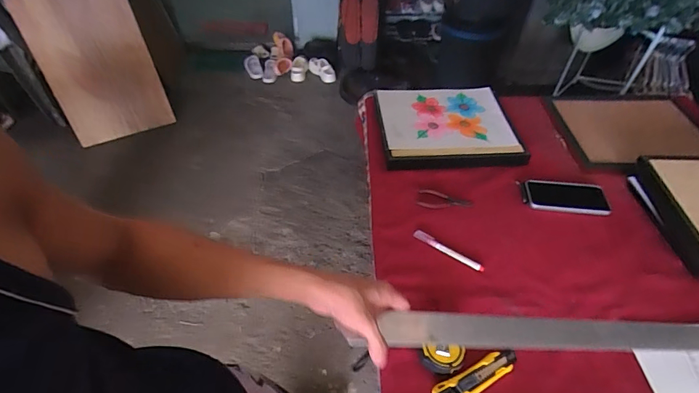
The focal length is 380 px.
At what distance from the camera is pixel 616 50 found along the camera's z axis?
6.764ft

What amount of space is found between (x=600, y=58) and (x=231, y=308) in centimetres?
233.7

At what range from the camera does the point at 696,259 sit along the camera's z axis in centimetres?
68.7

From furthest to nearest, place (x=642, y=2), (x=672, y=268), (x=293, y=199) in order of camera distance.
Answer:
(x=293, y=199) → (x=642, y=2) → (x=672, y=268)

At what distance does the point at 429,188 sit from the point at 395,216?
0.11 m

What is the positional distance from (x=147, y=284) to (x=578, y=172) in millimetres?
859

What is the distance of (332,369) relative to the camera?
1329 mm

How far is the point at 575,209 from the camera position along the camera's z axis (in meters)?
0.79

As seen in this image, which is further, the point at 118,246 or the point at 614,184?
the point at 614,184

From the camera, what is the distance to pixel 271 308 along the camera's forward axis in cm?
146.4

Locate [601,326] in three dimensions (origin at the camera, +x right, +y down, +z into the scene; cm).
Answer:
(32.3, 16.6, 48.6)

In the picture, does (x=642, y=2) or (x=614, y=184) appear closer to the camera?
(x=614, y=184)

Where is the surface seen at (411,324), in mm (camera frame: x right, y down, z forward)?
(73, 150, 445)

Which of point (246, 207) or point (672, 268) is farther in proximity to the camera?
point (246, 207)

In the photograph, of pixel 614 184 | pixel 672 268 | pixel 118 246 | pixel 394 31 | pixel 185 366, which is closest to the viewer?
pixel 118 246

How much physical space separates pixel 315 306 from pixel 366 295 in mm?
58

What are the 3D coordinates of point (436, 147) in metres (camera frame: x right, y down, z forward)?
(0.201, -0.113, 0.875)

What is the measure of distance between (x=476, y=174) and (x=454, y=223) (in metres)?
0.15

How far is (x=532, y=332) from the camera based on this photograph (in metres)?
0.46

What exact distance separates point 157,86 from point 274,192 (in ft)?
3.39

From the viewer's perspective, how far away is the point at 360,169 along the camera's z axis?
195.5 cm

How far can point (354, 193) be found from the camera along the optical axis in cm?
186.2

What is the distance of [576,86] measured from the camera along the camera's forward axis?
2.43 meters
